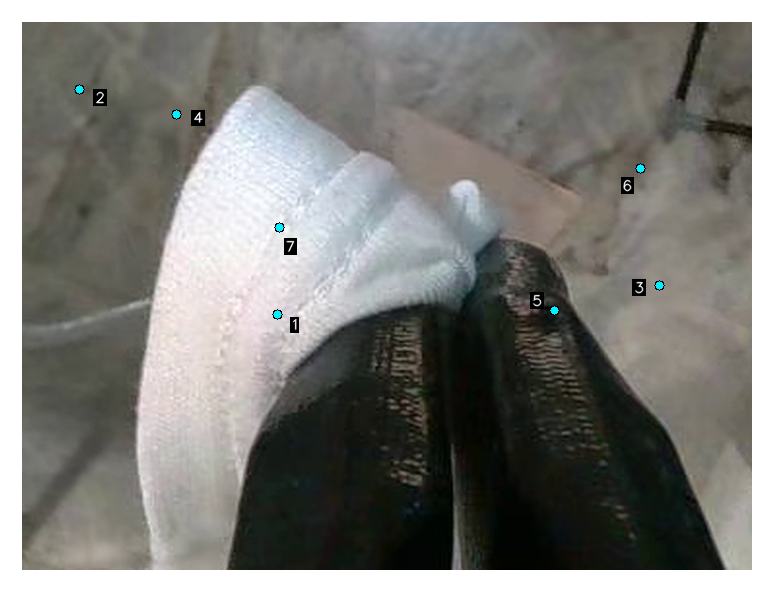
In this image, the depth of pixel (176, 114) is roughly one thousand one hundred fifty-five millimetres.
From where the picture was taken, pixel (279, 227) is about seventy-nine millimetres away.
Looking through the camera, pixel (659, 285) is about one thousand four millimetres away.
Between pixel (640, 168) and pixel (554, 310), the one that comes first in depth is pixel (554, 310).
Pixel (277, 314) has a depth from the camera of seventy-eight millimetres.
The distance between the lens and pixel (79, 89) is one thousand one hundred seventy-seven millimetres.
